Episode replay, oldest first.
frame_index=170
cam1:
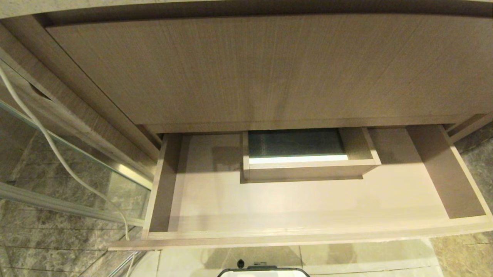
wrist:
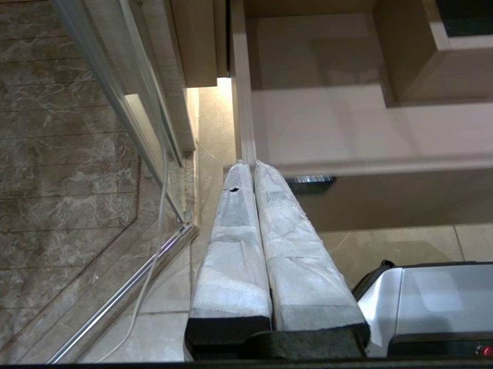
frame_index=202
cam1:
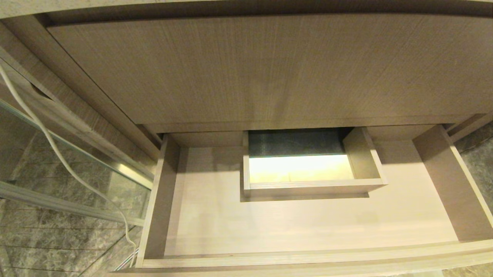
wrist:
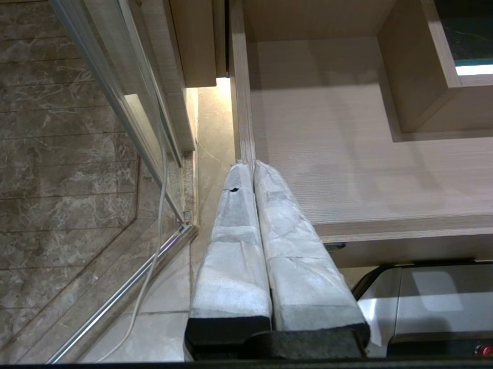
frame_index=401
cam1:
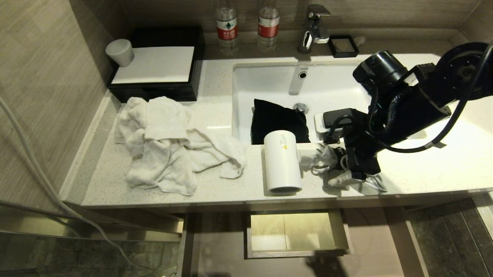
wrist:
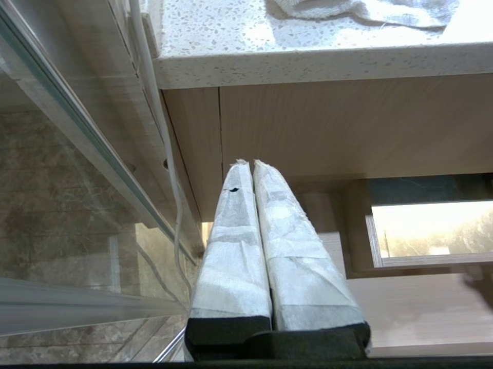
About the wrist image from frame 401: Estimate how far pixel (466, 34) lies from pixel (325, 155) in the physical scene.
9.7 inches

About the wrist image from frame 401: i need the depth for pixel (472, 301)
30.9 inches

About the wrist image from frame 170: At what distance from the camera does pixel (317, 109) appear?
21.6 inches

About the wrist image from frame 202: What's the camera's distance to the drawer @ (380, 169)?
20.6 inches

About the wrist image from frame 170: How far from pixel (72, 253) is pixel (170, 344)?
10.5 inches

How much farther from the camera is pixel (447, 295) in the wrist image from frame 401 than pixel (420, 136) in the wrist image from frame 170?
9.5 inches

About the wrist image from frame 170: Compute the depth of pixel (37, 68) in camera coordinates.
32.2 inches

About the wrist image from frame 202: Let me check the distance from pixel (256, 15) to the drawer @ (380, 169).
12.2 inches

